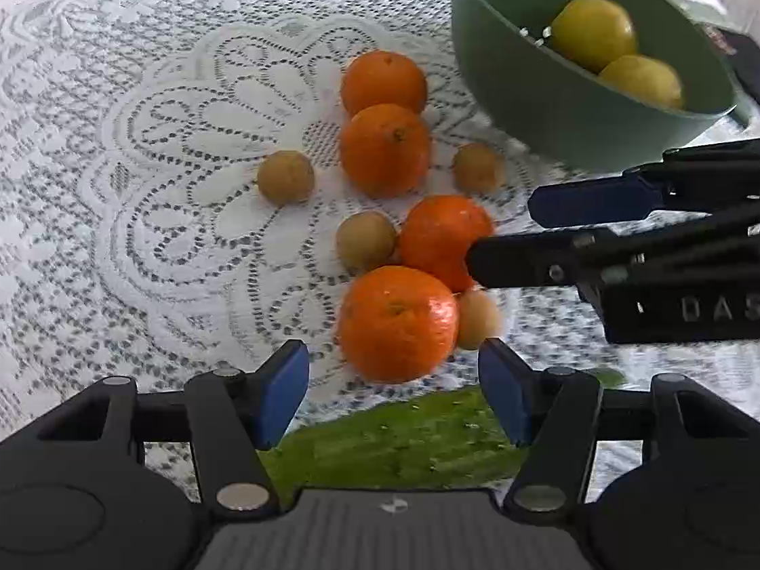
which is bigger, the orange near (399,316) or the brownish fruit near (287,176), in real life?
the orange

with the brownish fruit near (287,176) as reference, is the orange near (399,316) up or down in the image
down

